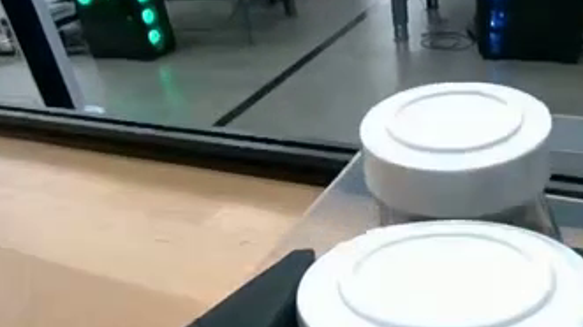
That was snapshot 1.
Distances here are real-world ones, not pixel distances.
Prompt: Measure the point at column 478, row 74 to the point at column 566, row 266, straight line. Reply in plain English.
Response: I get 2.90 metres.

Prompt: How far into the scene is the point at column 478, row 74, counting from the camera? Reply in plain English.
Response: It's about 2.79 metres away.

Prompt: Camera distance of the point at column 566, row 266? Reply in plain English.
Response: It's 0.08 metres away.

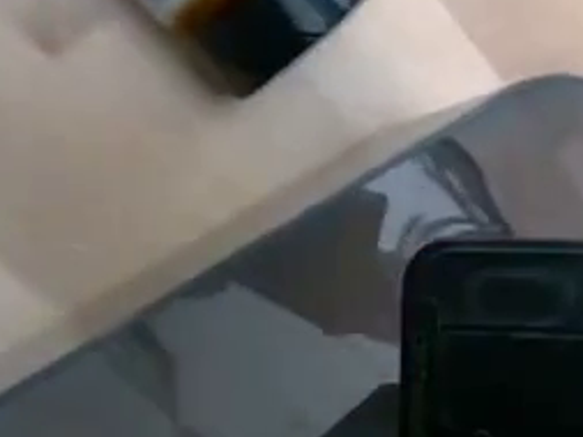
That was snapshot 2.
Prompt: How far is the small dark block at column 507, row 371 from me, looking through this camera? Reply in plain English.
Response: Maybe 0.08 metres.

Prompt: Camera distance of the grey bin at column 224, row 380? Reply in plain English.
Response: About 0.23 metres.

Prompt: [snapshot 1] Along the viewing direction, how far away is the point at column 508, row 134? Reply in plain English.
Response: 0.12 metres or so.

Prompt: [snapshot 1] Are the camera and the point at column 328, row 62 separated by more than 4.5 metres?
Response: no

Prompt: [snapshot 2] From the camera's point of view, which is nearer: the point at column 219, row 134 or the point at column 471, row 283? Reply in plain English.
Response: The point at column 471, row 283 is closer to the camera.

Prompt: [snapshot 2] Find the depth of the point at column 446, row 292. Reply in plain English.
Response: Close to 0.08 metres.

